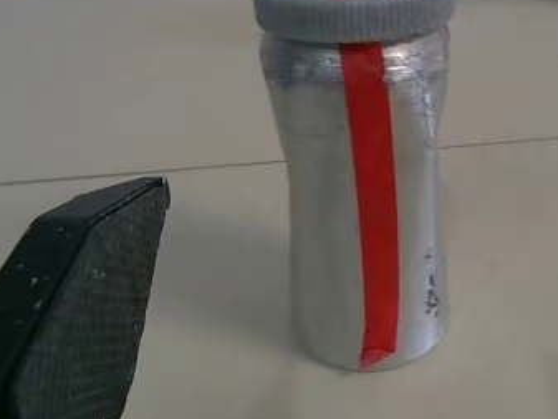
Query: distance the upright jar near (x=363, y=192) and the point at (x=83, y=315)
Result: 9.0 centimeters
Query: How far away from the viewer does the upright jar near (x=363, y=192) sit?
Result: 15.3 centimeters
Query: How far is the point at (x=125, y=358) from me, looking through this camera?
Result: 8.5 centimeters
Query: Compare the depth of the point at (x=495, y=287) and the point at (x=83, y=315); which is closer to the camera?
Result: the point at (x=83, y=315)
